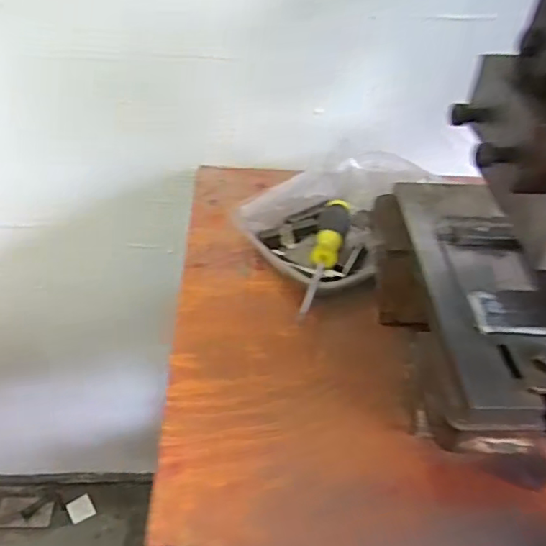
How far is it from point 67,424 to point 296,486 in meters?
0.73

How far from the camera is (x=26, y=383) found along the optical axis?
93.3cm

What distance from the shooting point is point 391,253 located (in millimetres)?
459

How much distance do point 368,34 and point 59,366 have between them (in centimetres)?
66.5

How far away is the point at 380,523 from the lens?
1.204 ft

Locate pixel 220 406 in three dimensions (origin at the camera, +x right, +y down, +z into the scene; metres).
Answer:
(-0.039, 0.099, 0.419)

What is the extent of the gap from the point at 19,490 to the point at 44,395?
0.35 meters

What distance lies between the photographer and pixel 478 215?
439 mm

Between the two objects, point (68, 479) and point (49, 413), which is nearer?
point (49, 413)

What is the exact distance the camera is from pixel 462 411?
31.6 centimetres

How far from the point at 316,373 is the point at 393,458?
3.50 inches

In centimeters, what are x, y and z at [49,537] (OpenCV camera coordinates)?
(-42.9, 51.0, 108.0)

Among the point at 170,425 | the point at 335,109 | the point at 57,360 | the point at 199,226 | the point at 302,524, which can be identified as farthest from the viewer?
the point at 57,360

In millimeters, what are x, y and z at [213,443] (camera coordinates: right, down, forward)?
(-41, 118, 392)

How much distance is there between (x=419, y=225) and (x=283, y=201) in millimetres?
159

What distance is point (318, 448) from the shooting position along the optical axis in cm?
39.4

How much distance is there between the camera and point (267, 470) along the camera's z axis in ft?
1.25

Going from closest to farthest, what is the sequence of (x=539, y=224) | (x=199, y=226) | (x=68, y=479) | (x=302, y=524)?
1. (x=539, y=224)
2. (x=302, y=524)
3. (x=199, y=226)
4. (x=68, y=479)

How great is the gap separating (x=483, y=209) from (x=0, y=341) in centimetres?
75.1

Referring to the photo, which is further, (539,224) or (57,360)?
(57,360)

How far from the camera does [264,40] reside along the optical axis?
2.346 ft

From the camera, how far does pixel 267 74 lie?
722 mm

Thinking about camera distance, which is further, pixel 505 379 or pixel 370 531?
pixel 370 531
